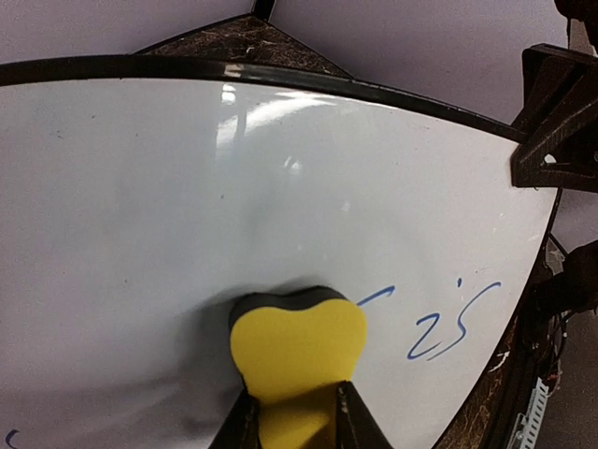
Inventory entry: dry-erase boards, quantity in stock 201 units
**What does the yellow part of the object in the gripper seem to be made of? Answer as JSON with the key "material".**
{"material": "foam or plastic"}

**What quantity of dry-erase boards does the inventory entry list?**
The entry lists 201 units in stock.

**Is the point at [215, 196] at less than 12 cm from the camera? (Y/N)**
Y

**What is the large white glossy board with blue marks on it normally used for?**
It is normally used for writing or drawing on with markers that can be wiped off.

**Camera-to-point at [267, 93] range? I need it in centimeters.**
about 7.3 cm

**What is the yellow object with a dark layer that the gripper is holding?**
A whiteboard eraser

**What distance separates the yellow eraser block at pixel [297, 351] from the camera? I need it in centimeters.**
about 8.3 cm

